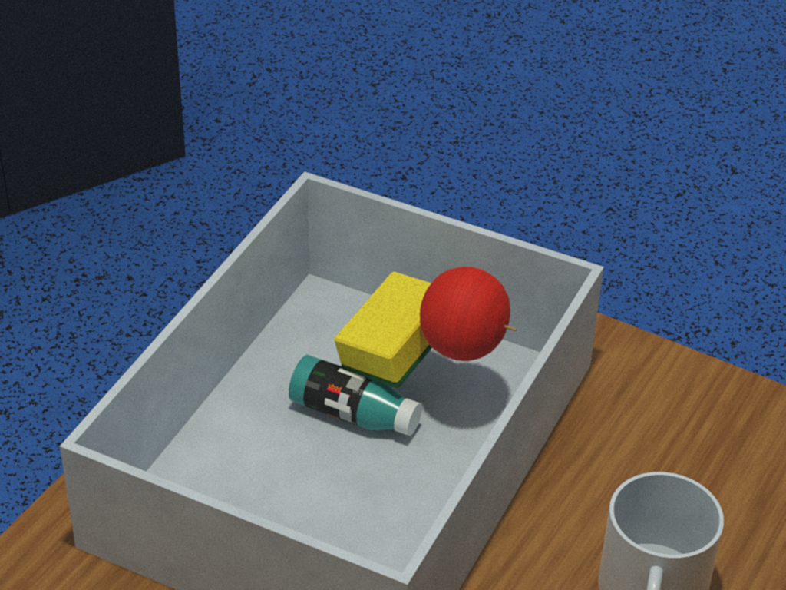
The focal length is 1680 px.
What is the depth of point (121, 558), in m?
1.365
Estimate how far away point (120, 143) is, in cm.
297.5
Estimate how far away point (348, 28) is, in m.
3.420
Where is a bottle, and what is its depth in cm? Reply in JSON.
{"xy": [351, 397], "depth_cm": 146.7}
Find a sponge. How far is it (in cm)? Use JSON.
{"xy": [386, 333], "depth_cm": 145.5}
